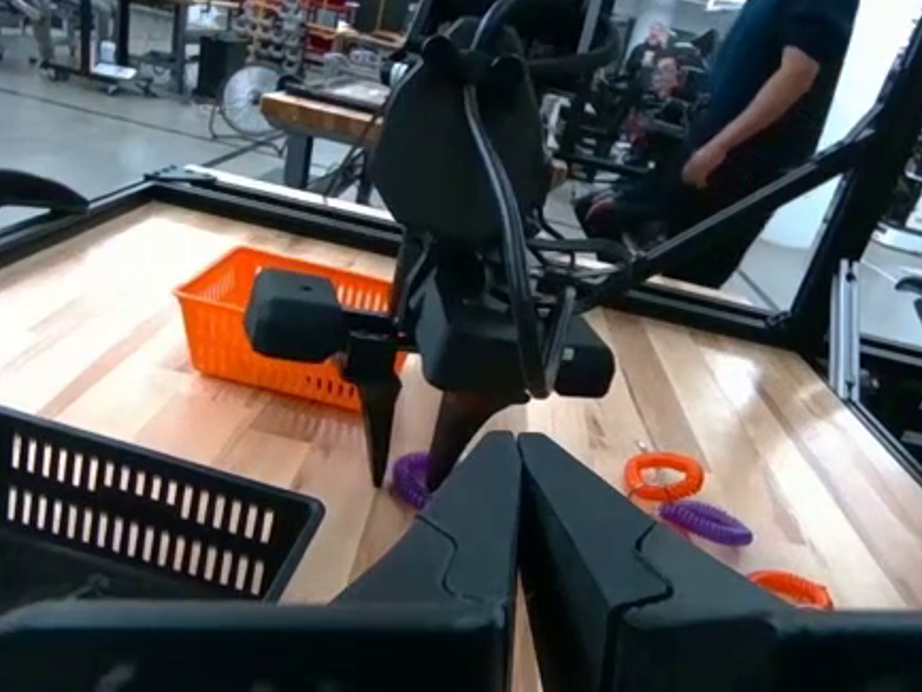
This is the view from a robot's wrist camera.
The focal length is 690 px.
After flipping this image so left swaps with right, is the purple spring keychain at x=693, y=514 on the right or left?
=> left
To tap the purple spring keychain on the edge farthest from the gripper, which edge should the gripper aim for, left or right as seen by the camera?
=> right
